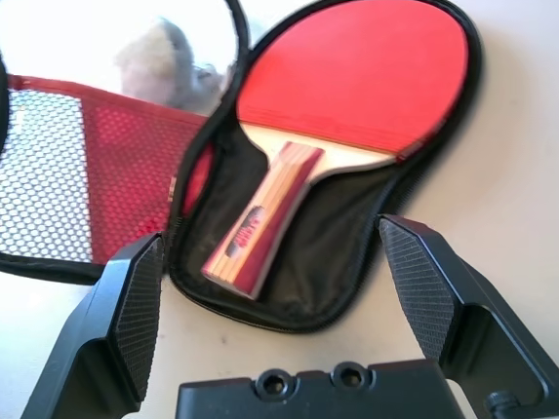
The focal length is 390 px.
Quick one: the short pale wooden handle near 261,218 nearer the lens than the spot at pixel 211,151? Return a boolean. true
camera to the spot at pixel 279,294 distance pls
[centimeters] 21.5 cm
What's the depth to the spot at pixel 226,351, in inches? 8.7 in
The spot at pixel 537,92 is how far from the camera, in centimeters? 21.7 cm
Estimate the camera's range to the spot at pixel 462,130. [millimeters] 223 mm
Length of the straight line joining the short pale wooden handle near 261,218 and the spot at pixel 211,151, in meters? 0.083 m
